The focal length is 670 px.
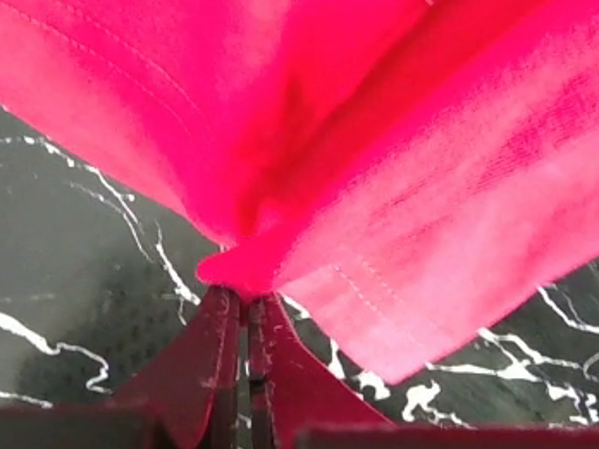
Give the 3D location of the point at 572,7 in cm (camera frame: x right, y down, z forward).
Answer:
(5.3, -4.3, 13.4)

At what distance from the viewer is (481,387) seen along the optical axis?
24.3 cm

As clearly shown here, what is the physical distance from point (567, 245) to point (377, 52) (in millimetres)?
78

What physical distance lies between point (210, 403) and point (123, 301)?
13.8 cm

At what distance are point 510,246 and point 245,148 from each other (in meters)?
0.077

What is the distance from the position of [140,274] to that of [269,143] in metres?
0.072

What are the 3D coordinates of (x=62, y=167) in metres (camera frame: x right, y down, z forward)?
(-0.064, -0.015, 0.178)

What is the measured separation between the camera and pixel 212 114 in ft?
0.510

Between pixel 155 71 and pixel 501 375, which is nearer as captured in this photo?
pixel 155 71

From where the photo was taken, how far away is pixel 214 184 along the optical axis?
0.531ft

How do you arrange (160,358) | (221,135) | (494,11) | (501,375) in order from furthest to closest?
1. (501,375)
2. (221,135)
3. (494,11)
4. (160,358)

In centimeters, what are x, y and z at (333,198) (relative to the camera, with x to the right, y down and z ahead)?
(0.7, -0.5, 14.2)

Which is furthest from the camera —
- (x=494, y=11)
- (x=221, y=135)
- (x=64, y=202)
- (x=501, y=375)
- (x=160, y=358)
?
(x=501, y=375)

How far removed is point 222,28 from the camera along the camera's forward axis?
14.3 cm

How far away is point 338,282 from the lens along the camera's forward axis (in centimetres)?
18.6

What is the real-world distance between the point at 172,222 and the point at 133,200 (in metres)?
0.013

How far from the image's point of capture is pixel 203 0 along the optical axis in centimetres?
14.0

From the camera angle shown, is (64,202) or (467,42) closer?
(467,42)

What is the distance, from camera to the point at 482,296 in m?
0.193

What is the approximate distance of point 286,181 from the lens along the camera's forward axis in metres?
0.155

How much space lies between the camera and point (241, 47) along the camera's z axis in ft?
0.475

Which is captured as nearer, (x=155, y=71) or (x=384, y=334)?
(x=155, y=71)

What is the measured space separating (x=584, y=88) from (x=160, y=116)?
9.1 cm
